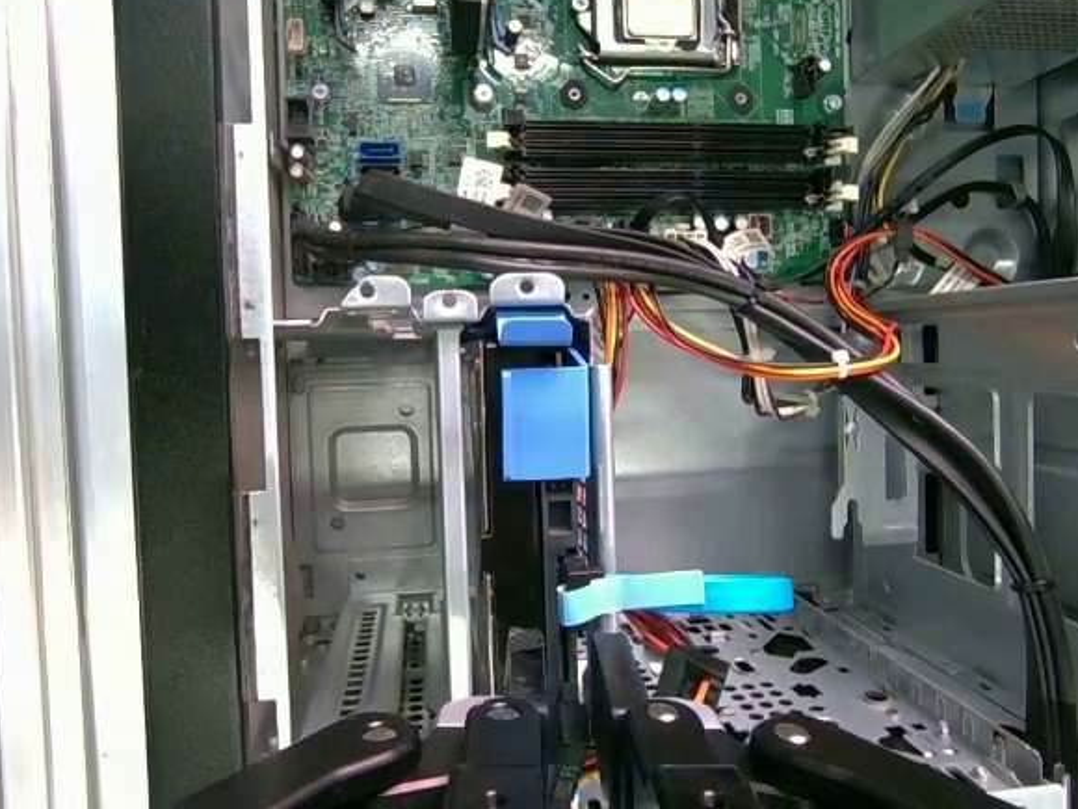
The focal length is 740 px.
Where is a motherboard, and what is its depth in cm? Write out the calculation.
Position in the image: (577, 69)
Endpoints: (283, 97), (842, 97)
Span in pixels = 842 - 283 = 559 px
Real span ≈ 24.4 cm
Depth = focal length × real span / span in pixels = 740 × 24.4 / 559 = 32.3 cm
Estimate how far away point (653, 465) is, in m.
0.340
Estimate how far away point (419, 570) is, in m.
0.322
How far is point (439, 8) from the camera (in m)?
0.307
